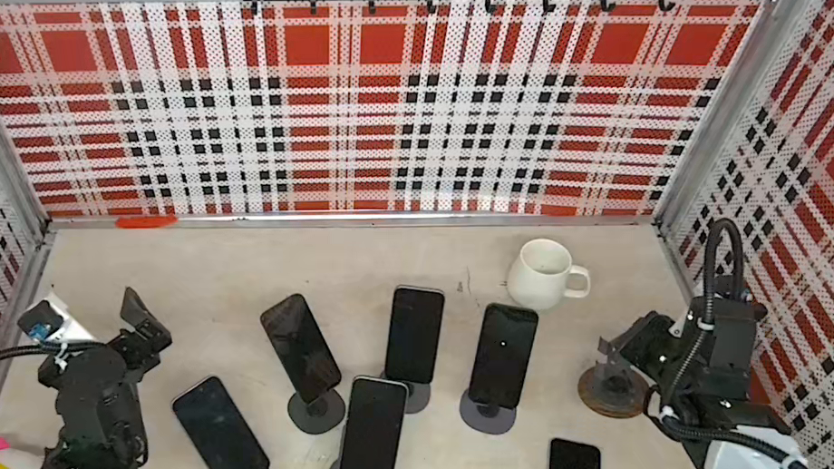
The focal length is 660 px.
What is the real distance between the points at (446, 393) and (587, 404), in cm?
20.7
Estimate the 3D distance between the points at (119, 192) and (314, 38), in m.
0.488
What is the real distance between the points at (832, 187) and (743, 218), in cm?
18.6
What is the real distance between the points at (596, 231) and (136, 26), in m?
0.872
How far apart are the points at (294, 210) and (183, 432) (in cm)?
57.2
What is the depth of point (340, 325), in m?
1.088
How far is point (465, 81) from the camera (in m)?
1.067
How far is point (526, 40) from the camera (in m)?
1.009
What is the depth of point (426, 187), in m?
1.254
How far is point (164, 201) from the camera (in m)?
1.259
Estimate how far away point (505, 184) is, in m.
1.245
